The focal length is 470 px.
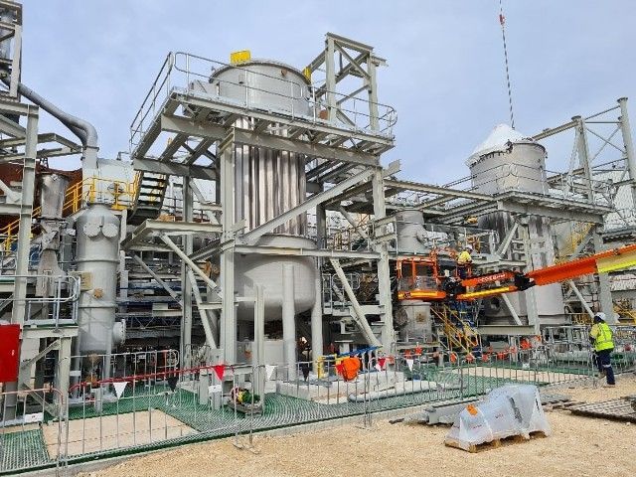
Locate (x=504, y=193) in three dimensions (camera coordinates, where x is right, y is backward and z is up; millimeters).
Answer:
(7728, -19562, 1875)

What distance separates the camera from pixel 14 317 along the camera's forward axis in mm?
10250

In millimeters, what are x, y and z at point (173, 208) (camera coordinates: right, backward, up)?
(-6874, -22422, 1441)

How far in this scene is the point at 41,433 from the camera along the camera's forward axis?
9.22 metres

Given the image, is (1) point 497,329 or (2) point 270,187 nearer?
(2) point 270,187

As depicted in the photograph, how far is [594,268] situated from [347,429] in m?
7.02

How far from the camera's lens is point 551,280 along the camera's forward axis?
12445 millimetres

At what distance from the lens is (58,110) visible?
22.8 meters

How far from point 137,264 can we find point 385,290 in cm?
1084

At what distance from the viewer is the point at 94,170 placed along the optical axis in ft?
70.2

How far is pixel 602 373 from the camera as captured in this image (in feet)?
45.4

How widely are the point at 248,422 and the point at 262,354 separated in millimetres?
2213

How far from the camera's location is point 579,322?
2491cm

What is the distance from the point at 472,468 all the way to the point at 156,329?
14.0 metres

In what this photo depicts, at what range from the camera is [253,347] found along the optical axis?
11.4 meters

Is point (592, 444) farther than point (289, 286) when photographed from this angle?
No

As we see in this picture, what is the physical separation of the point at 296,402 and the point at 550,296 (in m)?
14.0

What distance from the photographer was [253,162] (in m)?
13.9

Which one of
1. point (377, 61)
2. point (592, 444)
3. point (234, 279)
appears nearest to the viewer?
point (592, 444)

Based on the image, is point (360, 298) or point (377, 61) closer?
point (377, 61)

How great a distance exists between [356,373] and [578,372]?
8.45 metres

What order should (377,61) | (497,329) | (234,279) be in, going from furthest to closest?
(497,329) → (377,61) → (234,279)

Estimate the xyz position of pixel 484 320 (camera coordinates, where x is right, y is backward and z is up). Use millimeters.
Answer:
(7632, -21625, -3759)
